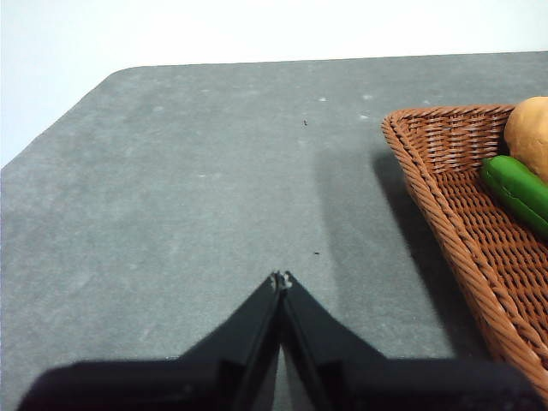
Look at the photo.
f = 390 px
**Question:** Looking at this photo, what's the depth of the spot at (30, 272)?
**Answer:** about 29.7 cm

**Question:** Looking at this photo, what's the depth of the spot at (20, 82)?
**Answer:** about 72.0 cm

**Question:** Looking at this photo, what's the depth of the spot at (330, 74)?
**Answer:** about 65.4 cm

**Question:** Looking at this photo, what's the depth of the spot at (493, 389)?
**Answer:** about 5.2 cm

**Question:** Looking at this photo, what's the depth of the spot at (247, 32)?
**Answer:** about 69.5 cm

